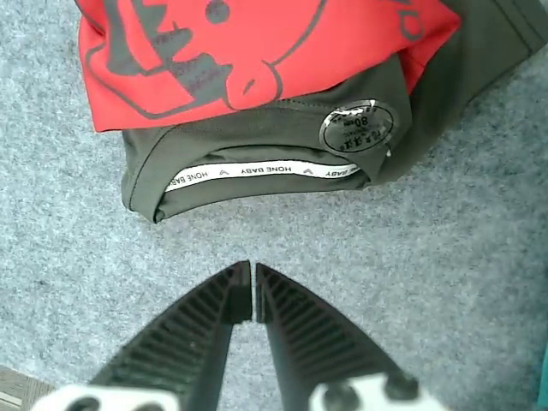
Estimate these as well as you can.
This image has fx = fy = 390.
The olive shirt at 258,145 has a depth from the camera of 19.3 cm.
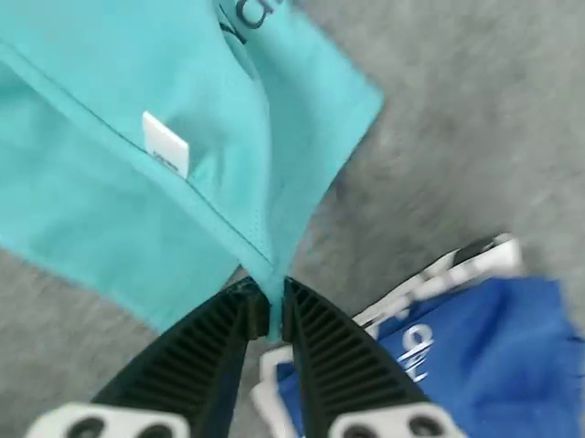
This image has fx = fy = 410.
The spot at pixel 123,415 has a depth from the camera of 7.2 cm.
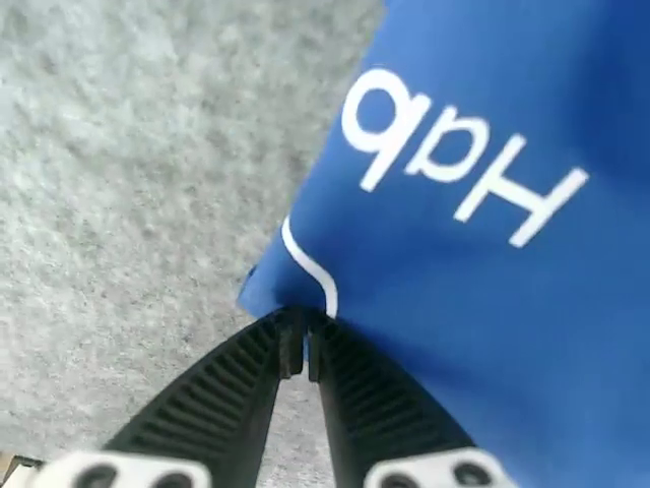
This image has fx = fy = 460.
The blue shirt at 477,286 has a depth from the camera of 12.4 cm.
